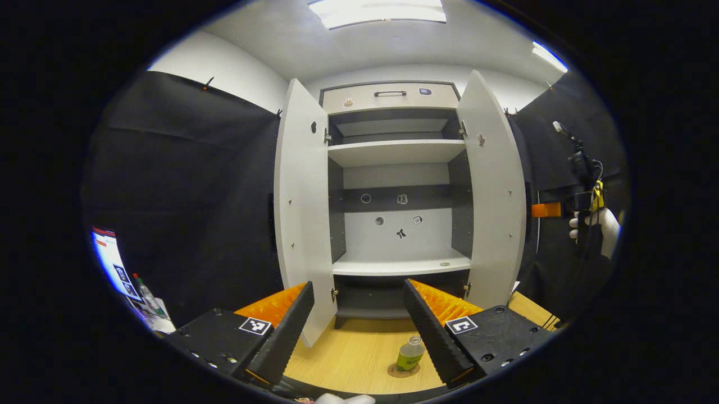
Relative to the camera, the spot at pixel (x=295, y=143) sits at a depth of 37.4 centimetres.
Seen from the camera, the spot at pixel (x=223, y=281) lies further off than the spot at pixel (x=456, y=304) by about 59.5 centimetres.
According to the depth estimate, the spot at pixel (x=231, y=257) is 77.2 centimetres from the camera.
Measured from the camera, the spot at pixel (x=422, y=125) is 70.4 centimetres away.
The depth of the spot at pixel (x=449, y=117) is 57.7 centimetres.
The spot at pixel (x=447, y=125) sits 63.7 centimetres from the camera.
